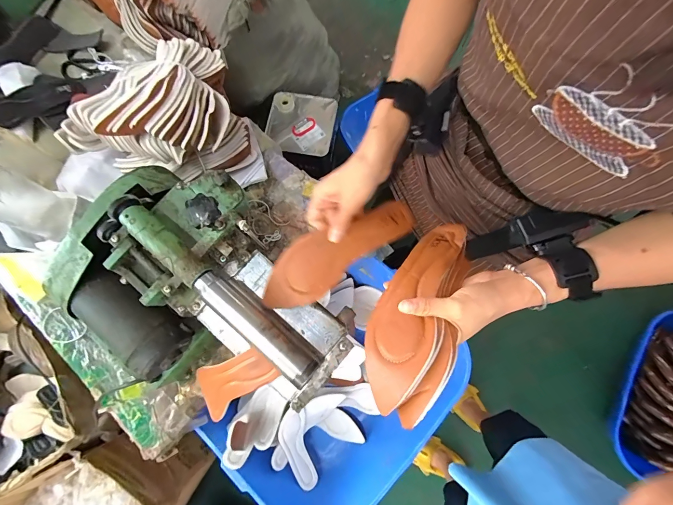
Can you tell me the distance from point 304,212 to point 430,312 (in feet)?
1.344

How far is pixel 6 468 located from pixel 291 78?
57.26 inches

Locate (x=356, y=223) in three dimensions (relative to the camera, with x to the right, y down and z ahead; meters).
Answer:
(0.025, -0.037, 0.412)

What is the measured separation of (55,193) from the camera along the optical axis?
1.979 feet

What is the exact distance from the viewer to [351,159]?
36.9 cm

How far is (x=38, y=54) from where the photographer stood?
0.793m

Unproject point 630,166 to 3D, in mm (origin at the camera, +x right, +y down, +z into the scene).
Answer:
(214, -62, 232)

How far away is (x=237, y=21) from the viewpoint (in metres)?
0.809

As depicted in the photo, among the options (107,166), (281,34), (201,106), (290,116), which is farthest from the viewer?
(290,116)

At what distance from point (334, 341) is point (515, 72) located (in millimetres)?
339

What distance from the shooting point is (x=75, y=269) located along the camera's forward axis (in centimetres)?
43.9

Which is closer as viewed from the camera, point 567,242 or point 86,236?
point 567,242

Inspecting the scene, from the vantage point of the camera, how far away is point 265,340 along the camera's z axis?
1.211ft

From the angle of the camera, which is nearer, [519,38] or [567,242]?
[519,38]

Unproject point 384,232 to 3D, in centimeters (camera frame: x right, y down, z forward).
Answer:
(6.4, -2.7, 42.1)

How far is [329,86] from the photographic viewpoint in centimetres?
139.1

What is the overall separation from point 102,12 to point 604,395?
202.4cm

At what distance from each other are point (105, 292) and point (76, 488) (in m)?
0.781

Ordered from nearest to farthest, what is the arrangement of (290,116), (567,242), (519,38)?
(519,38), (567,242), (290,116)

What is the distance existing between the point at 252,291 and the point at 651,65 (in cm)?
41.6

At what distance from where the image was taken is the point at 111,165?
2.142ft

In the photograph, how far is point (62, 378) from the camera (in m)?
0.788

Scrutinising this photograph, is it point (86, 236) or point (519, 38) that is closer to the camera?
point (519, 38)
